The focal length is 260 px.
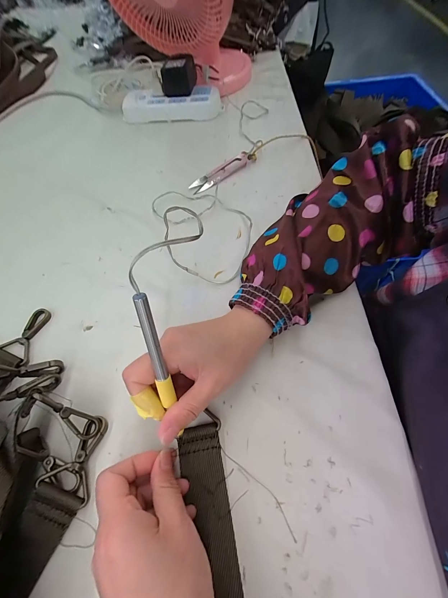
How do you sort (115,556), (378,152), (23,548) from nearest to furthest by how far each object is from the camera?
1. (115,556)
2. (23,548)
3. (378,152)

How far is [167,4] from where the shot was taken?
43.2cm

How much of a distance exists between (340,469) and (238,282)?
19.9cm

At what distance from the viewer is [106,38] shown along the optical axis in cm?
64.7

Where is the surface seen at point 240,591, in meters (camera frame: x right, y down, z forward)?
(0.012, 0.204, 0.179)

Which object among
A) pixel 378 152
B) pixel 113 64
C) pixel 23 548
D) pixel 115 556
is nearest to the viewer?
pixel 115 556

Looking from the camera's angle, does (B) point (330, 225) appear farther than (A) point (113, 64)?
No

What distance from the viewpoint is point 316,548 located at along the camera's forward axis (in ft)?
0.614

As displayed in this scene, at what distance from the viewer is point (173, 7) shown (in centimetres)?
43.3

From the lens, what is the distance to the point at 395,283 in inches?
10.69

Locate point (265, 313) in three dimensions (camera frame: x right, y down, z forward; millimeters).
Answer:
(37, 13, 227)

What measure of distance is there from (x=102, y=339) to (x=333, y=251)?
0.261 m

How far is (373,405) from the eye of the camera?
22.4 centimetres

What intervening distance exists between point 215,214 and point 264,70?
44.7cm

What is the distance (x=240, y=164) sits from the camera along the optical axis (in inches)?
16.00

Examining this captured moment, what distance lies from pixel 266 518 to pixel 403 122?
36.0cm

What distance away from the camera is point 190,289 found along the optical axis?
0.307 metres

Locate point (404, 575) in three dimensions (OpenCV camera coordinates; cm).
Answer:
(12.2, 18.7, 17.4)

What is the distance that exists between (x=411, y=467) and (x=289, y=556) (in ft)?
0.371

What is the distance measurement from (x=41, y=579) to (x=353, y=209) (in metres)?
0.386

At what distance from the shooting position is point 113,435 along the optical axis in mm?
237

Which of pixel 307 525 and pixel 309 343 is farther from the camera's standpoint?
pixel 309 343

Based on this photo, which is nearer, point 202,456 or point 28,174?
point 202,456
